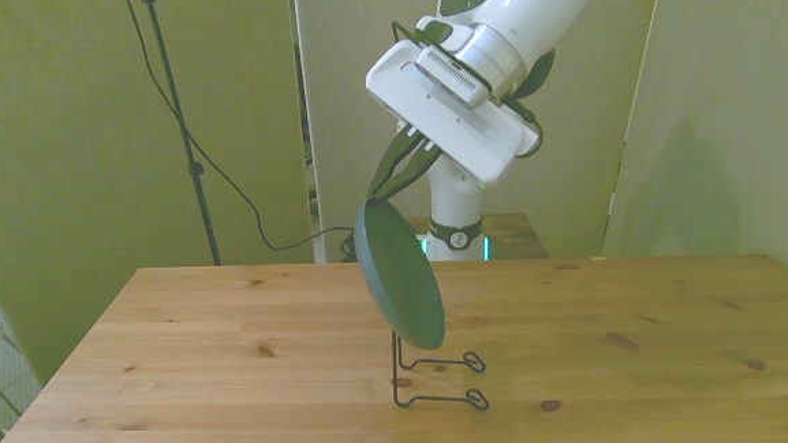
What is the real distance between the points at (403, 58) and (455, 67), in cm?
6.4
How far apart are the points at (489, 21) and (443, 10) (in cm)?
10.5
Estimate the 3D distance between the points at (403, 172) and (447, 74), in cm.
11.7
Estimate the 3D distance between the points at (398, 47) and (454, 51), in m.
0.069
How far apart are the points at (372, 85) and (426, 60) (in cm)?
6.8
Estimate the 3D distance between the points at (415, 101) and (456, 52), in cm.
6.7
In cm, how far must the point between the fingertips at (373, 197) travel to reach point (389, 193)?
2.0
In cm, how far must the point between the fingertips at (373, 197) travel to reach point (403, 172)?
4.6
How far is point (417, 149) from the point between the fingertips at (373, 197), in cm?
7.4
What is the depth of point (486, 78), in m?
0.571
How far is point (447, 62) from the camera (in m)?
0.600
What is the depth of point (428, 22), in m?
0.593
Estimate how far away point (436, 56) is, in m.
0.592
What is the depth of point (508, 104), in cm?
59.7
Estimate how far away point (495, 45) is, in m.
0.564
